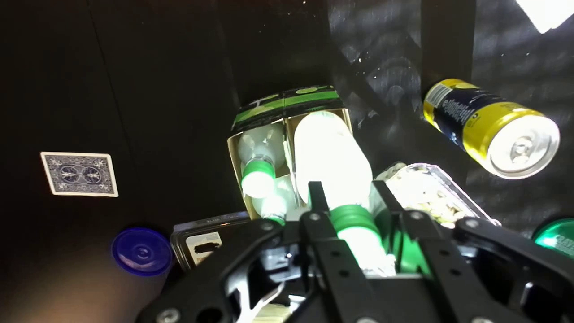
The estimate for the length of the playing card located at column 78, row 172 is 9.0 centimeters.
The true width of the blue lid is 8.9 centimeters.
